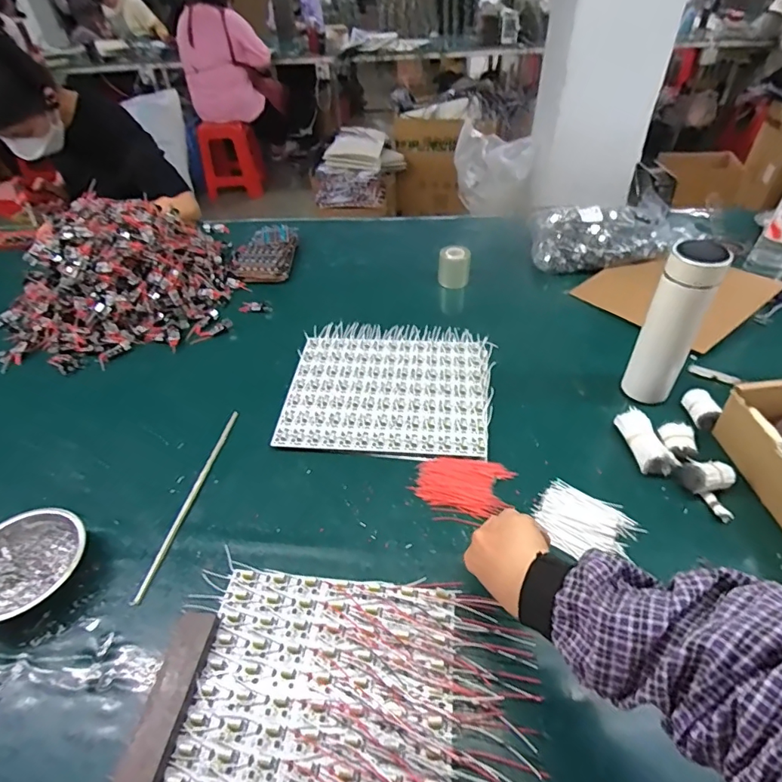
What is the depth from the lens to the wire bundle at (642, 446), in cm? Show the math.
Edges: (623, 412), (667, 476)
Actual size across the line of sight: about 10.2 cm
Size in the image = sqrt((667 - 623)^2 + (476 - 412)^2) = 78 px
Focal length: about 480 px
Distance from the camera = focal length * actual size / size in the image = 480 * 10.2 / 78 = 62.8 cm
